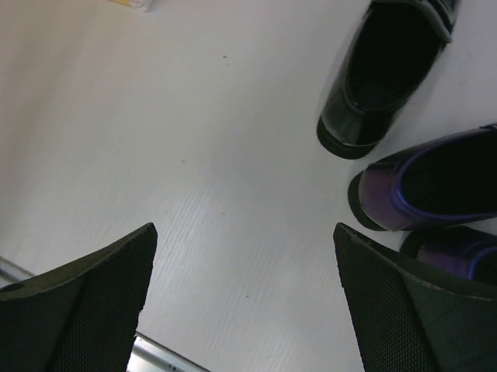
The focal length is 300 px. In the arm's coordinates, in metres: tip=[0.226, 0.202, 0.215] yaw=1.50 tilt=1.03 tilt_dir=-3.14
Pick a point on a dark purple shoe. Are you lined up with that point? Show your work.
Dark purple shoe: pixel (461, 251)
Going straight down, the gripper lands at: (266, 233)
Error right in the image ≈ 0.162 m
Error up in the image ≈ -0.018 m
Image right, in the arm's axes = (cos(yaw), sin(yaw)) = (cos(1.50), sin(1.50)) = (0.071, 0.997)
Image up, in the arm's axes = (-sin(yaw), cos(yaw)) = (-0.997, 0.071)
Move = error right * image right + error up * image up = 0.162 * (0.071, 0.997) + (-0.018) * (-0.997, 0.071) = (0.029, 0.160) m
New position = tip + move = (0.226, 0.202) + (0.029, 0.160) = (0.255, 0.362) m
Length of the move = sqrt(0.029^2 + 0.160^2) = 0.163 m
Lined up (within 0.02 m)? 0.163 >= 0.02, so no
